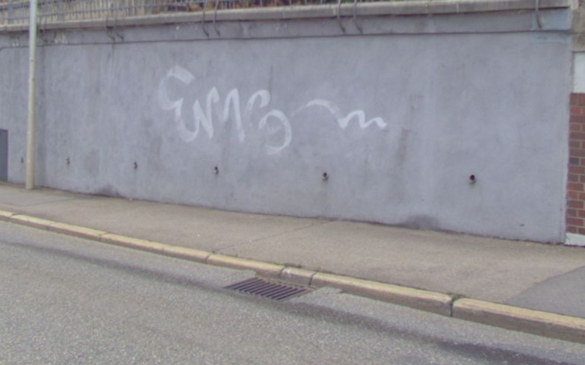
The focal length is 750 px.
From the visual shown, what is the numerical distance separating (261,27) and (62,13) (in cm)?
566

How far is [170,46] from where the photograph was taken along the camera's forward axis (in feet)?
36.4

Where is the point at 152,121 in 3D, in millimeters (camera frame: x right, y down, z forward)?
(-2192, -926, 11541)

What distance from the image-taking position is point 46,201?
1240 cm

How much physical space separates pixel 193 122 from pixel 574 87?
18.1 feet

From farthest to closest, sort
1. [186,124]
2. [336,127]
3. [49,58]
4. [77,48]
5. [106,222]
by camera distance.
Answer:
1. [49,58]
2. [77,48]
3. [186,124]
4. [106,222]
5. [336,127]

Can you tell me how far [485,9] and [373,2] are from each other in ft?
4.56

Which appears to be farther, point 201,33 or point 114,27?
point 114,27

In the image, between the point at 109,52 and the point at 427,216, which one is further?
the point at 109,52

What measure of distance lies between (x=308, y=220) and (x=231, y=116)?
6.30ft

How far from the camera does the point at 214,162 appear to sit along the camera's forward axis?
419 inches

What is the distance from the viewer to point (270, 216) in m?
9.90

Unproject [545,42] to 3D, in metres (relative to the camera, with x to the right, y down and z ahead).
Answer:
(2.51, -1.36, 7.37)

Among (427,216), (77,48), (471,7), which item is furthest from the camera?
(77,48)

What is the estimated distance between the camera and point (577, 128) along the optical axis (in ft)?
23.5

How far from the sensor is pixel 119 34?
38.8 feet

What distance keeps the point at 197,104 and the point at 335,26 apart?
110 inches

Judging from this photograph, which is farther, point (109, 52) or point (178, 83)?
point (109, 52)

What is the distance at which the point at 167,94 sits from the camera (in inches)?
441

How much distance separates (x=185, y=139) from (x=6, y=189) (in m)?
5.62

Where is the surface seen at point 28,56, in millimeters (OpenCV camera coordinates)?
(-5227, -2424, 14493)

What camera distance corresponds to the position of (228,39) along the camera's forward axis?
10216 mm

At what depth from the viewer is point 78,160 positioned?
1316 centimetres
